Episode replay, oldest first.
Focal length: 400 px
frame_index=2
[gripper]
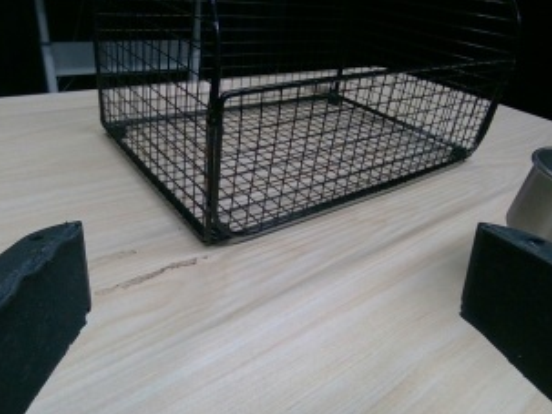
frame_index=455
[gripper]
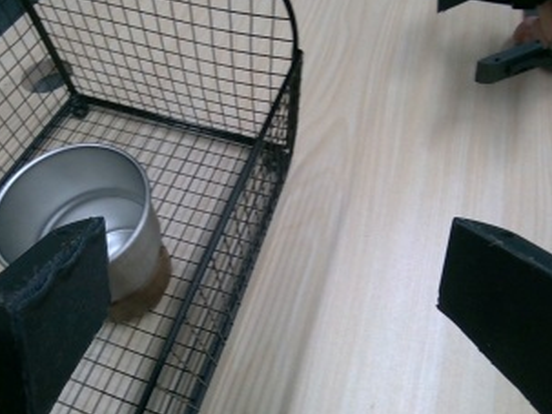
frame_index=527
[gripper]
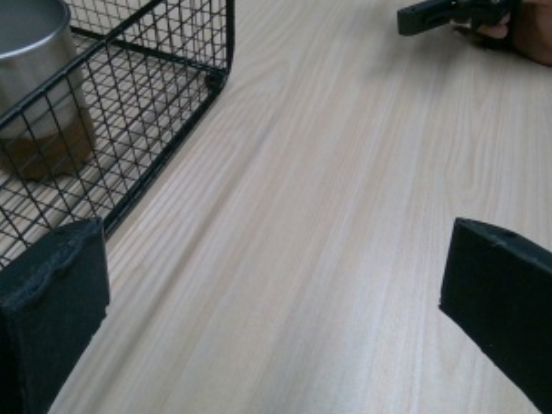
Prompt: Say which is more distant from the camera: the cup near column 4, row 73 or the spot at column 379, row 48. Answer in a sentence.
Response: Checking the cup near column 4, row 73 against the spot at column 379, row 48, the farther from the camera turns out to be the spot at column 379, row 48.

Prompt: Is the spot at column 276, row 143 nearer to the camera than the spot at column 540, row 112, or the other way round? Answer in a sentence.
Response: From the camera's viewpoint, the closer of the spot at column 540, row 112 and the spot at column 276, row 143 is the spot at column 276, row 143.

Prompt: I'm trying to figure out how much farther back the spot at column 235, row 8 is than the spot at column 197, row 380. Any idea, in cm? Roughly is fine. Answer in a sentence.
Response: Measured from the camera, the spot at column 235, row 8 sits behind the spot at column 197, row 380 by 24 cm.

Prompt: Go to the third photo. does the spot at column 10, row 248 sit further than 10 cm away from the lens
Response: Yes.

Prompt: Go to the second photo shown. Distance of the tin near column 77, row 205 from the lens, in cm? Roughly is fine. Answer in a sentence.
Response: The camera sees the tin near column 77, row 205 at a depth of 23 cm.

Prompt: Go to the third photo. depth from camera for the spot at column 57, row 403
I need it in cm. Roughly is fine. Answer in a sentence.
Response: The distance between the lens and the spot at column 57, row 403 is 17 cm.

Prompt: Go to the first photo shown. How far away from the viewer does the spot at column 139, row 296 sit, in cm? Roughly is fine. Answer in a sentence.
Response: In camera coordinates, the spot at column 139, row 296 has a depth of 20 cm.

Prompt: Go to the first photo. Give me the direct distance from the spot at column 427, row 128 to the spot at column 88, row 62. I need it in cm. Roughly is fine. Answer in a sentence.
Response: As the crow flies, the spot at column 427, row 128 to the spot at column 88, row 62 is 175 cm.

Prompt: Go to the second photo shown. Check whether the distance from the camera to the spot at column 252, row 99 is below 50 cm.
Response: Yes.

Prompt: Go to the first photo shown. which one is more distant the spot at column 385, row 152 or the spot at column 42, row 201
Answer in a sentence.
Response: Between the spot at column 385, row 152 and the spot at column 42, row 201, the one lying at greater depth is the spot at column 385, row 152.

